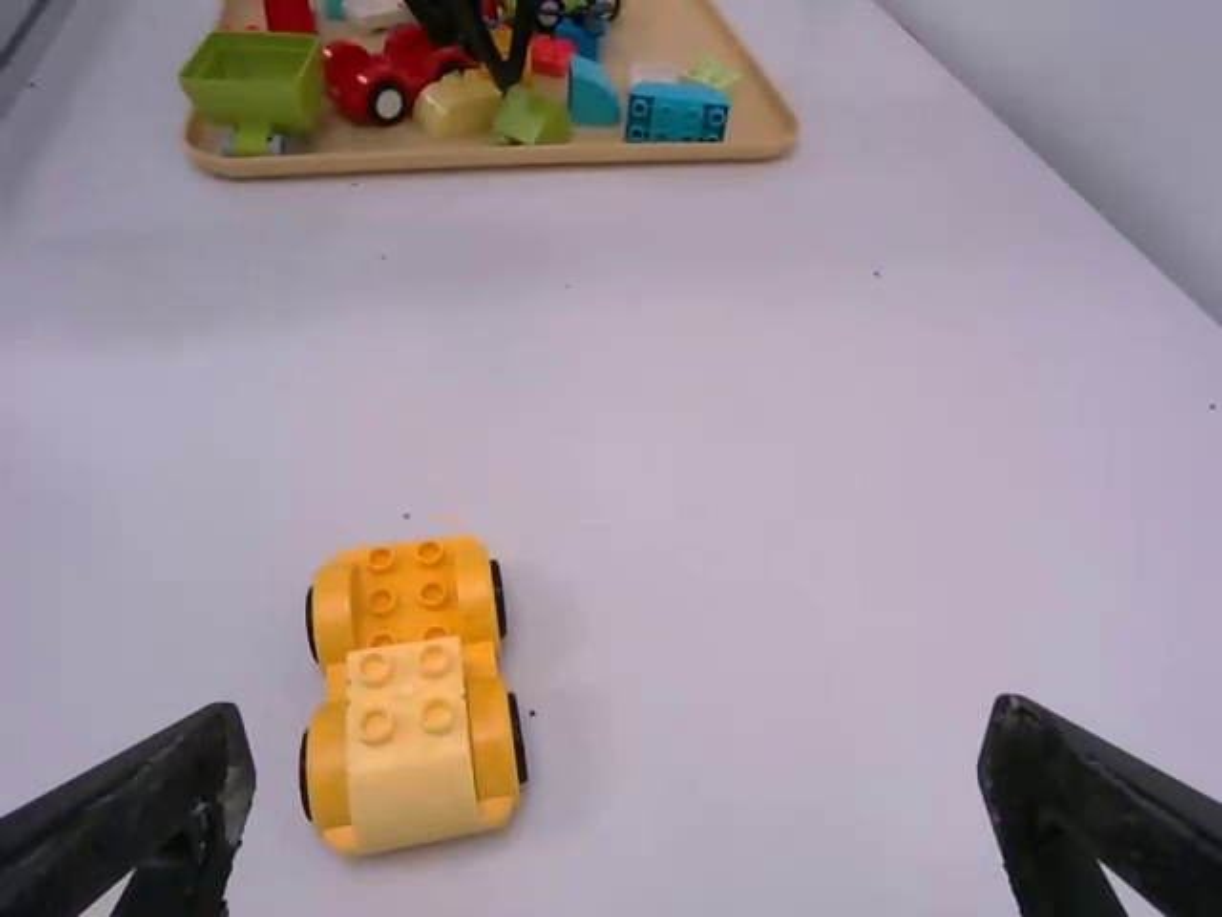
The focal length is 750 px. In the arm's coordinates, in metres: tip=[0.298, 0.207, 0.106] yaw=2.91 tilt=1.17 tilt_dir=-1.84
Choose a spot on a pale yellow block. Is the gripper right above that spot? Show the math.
Pale yellow block: pixel (411, 742)
Going straight down, the gripper lands: below the image
Offset right in the image ≈ -0.046 m
Offset up in the image ≈ 0.038 m
Image right, in the arm's axes = (cos(yaw), sin(yaw)) = (cos(2.91), sin(2.91)) = (-0.973, 0.230)
Image up, in the arm's axes = (-sin(yaw), cos(yaw)) = (-0.230, -0.973)
Move = offset right * image right + offset up * image up = -0.046 * (-0.973, 0.230) + 0.038 * (-0.230, -0.973) = (0.036, -0.048) m
Goal = tip + move = (0.298, 0.207) + (0.036, -0.048) = (0.334, 0.159) m
Length of the move = sqrt(0.036^2 + (-0.048)^2) = 0.060 m
Lined up (within 0.02 m)? 0.060 >= 0.02, so no
